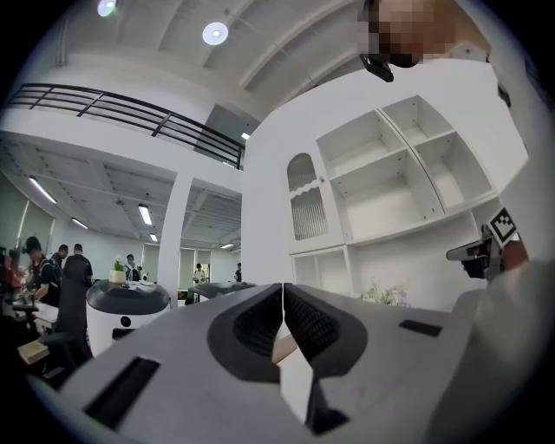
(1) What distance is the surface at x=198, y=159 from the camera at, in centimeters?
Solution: 157.6 cm
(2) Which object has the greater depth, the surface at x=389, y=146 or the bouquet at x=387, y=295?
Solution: The surface at x=389, y=146
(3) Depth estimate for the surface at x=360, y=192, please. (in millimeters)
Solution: 709 mm
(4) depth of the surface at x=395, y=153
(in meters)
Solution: 0.417 m
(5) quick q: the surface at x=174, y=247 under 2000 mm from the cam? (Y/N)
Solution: Y
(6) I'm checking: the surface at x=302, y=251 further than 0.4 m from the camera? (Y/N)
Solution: Y
